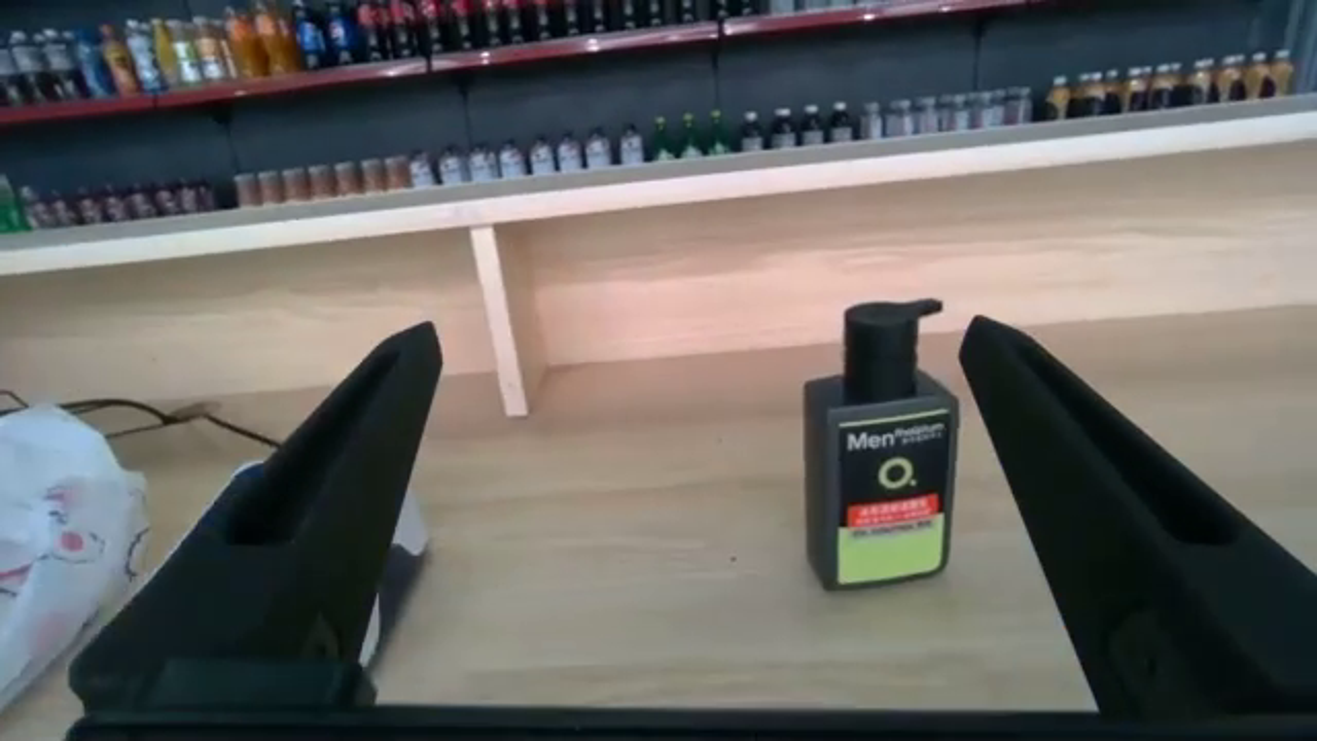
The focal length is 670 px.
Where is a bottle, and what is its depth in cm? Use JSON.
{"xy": [879, 410], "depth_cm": 31.6}
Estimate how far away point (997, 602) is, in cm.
35.0
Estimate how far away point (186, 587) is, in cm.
6.9
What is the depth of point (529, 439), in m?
0.55
